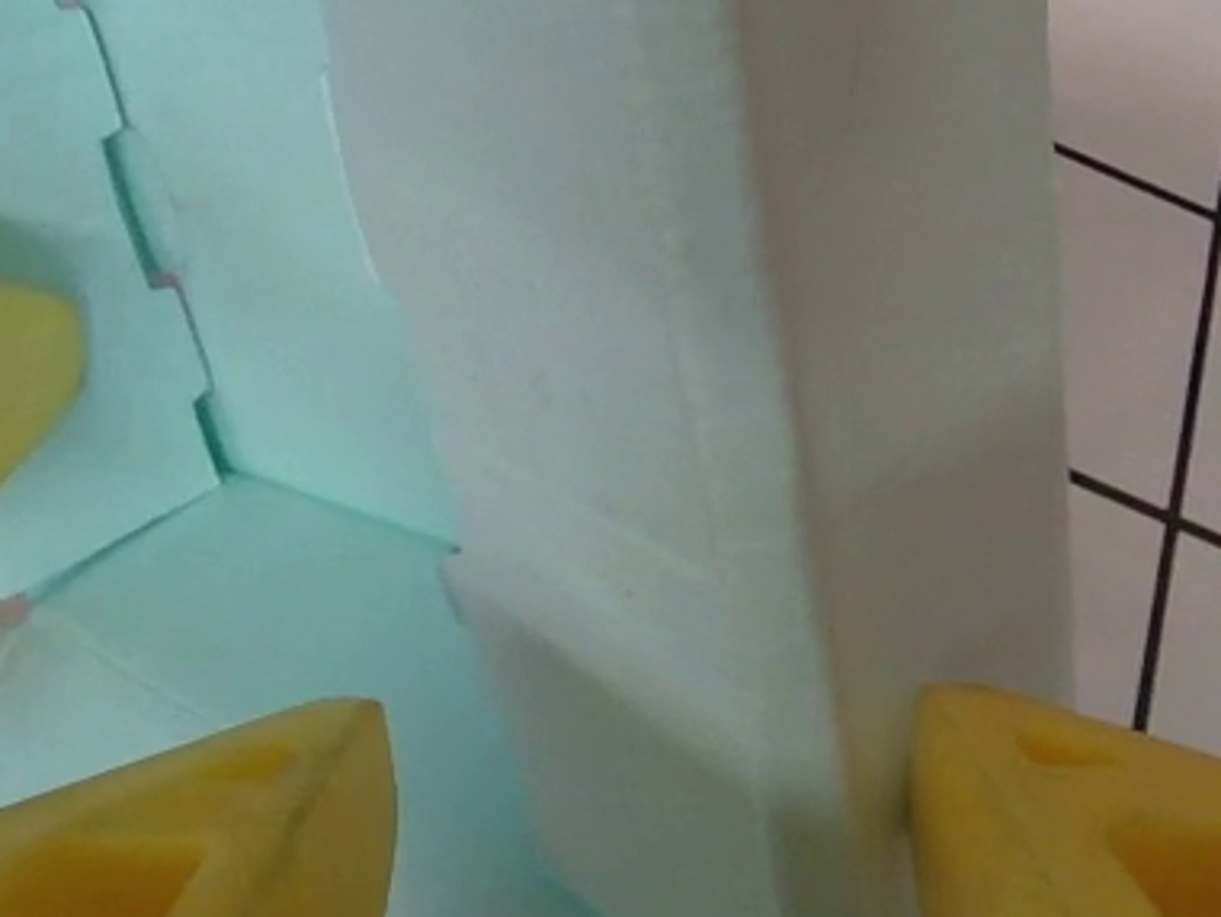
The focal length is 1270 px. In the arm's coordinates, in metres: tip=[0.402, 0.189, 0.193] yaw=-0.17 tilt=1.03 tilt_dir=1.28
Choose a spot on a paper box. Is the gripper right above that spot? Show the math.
Paper box: at (684, 152)
Where the gripper would land: (602, 806)
Error right in the image ≈ -0.005 m (measured parallel to the ground, though from here the point appears right of the landing spot)
Error up in the image ≈ 0.027 m
Image right, in the arm's axes = (cos(yaw), sin(yaw)) = (cos(-0.17), sin(-0.17)) = (0.986, -0.169)
Image up, in the arm's axes = (-sin(yaw), cos(yaw)) = (0.169, 0.986)
Move = error right × image right + error up × image up = -0.005 × (0.986, -0.169) + 0.027 × (0.169, 0.986) = (0.000, 0.027) m
Goal = tip + move = (0.402, 0.189) + (0.000, 0.027) = (0.402, 0.216) m
Distance to move = √(0.000² + 0.027²) = 0.027 m
Lined up (within 0.02 m)? 0.027 ≥ 0.02, so no
